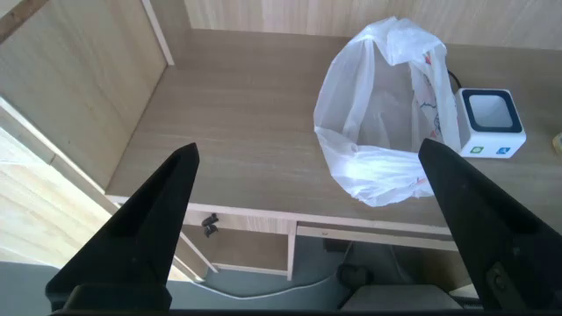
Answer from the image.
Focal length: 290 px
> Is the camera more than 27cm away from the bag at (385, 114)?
yes
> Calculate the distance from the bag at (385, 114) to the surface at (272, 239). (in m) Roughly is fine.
0.64m
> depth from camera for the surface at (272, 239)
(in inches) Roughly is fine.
41in
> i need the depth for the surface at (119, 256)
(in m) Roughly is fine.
0.08m
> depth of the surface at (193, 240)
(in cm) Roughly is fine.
79cm
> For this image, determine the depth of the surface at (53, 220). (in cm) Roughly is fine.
55cm
